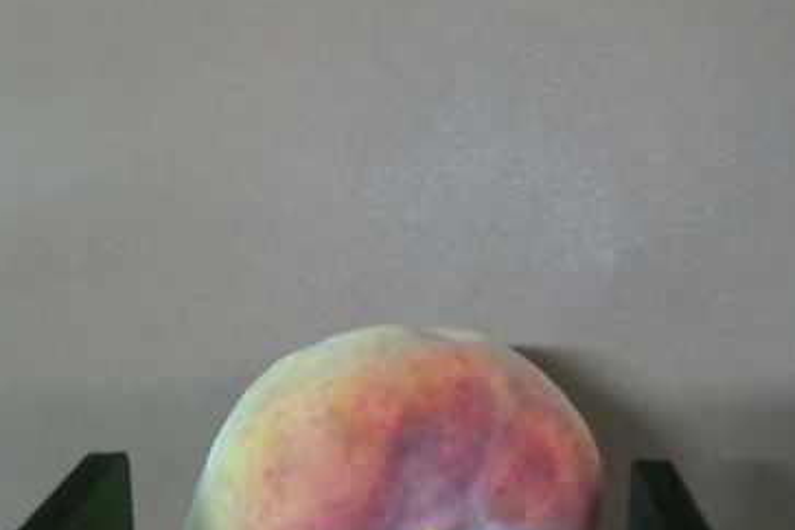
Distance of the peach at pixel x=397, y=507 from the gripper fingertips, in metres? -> Around 0.035 m.
